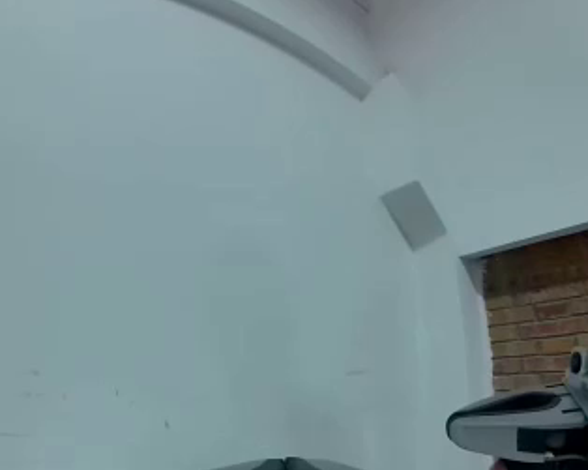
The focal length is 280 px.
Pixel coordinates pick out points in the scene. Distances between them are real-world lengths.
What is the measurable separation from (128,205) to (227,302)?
0.265 meters

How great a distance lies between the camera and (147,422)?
358mm

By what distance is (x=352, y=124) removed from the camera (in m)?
1.131

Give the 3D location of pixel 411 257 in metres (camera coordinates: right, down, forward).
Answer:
(0.453, 0.072, 1.069)

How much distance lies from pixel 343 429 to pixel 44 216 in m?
0.788

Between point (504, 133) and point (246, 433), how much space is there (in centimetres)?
124.9

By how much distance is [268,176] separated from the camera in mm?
740

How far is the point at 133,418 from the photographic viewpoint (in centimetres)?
34.9

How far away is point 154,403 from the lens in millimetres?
379

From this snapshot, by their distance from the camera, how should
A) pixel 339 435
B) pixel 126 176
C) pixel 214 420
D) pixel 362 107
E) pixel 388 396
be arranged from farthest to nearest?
pixel 362 107, pixel 388 396, pixel 339 435, pixel 126 176, pixel 214 420

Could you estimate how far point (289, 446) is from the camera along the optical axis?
0.485 metres

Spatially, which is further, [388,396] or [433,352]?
[433,352]

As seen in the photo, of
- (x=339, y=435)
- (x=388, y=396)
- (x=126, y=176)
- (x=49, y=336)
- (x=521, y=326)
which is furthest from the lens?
(x=521, y=326)

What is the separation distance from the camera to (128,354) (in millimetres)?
390

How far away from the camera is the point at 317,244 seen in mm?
760

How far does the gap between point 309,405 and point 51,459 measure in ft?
1.702

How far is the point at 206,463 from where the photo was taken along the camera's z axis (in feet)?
1.241

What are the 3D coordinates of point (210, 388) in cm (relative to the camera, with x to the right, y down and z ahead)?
(-15.5, 27.2, 44.6)

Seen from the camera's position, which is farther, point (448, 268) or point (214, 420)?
point (448, 268)

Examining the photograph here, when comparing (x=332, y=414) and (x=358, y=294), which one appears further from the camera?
(x=358, y=294)

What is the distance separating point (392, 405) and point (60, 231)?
3.066ft

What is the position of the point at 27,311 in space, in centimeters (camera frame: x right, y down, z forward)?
(-40.7, 8.6, 32.4)

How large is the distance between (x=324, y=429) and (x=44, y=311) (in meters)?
0.626
